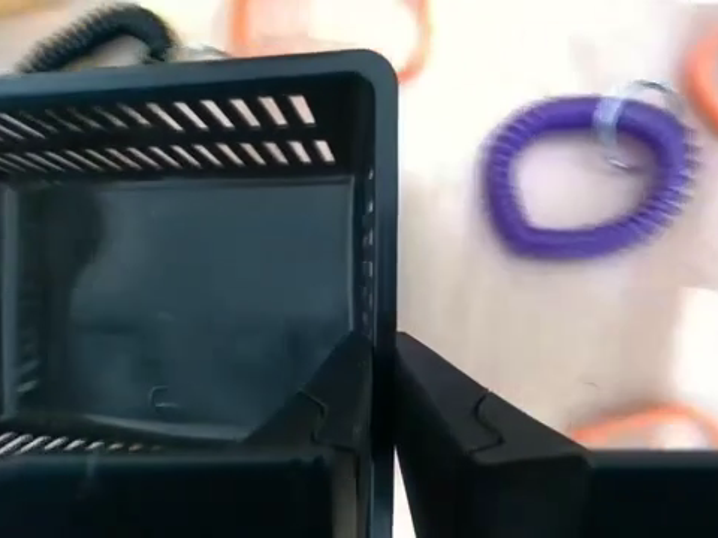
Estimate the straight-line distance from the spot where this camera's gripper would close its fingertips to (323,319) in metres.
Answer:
0.038

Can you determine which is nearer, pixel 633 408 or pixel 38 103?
pixel 38 103

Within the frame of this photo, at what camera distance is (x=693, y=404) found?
0.137m

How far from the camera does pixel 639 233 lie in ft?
0.453

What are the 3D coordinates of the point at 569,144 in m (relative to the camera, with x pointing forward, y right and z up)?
(0.143, 0.061, 0.036)

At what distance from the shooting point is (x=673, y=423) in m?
0.137

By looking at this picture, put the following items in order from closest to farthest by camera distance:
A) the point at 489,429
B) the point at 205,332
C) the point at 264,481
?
the point at 264,481 < the point at 489,429 < the point at 205,332

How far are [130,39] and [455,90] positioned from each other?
0.112 meters

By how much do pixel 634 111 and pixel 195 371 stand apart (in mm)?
151

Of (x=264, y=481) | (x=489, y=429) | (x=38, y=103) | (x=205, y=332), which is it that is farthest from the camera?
(x=205, y=332)

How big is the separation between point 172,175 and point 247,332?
54 mm

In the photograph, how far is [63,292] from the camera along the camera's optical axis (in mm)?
156

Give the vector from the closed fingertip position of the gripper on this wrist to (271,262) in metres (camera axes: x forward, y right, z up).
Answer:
(0.036, -0.032, 0.022)

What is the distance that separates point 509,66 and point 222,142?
8.8 centimetres

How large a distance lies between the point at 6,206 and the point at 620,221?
0.194 m

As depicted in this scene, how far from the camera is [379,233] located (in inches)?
3.61

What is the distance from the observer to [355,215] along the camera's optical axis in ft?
0.461

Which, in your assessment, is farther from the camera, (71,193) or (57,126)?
(71,193)

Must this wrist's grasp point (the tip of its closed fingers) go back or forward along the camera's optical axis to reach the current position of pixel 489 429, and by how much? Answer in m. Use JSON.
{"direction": "back", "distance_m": 0.046}

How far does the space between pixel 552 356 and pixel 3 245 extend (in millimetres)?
181

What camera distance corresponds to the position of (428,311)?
5.83 inches

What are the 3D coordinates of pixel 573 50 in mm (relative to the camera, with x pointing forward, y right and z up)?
(144, 62, 64)

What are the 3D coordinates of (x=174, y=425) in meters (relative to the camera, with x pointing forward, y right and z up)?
(0.151, -0.059, -0.050)

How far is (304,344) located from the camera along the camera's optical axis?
0.145 m

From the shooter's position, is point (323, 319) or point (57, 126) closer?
point (57, 126)

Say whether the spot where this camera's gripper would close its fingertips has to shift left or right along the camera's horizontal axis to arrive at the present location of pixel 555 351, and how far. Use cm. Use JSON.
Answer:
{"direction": "right", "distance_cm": 5.2}

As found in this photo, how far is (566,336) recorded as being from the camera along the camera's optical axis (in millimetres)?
142
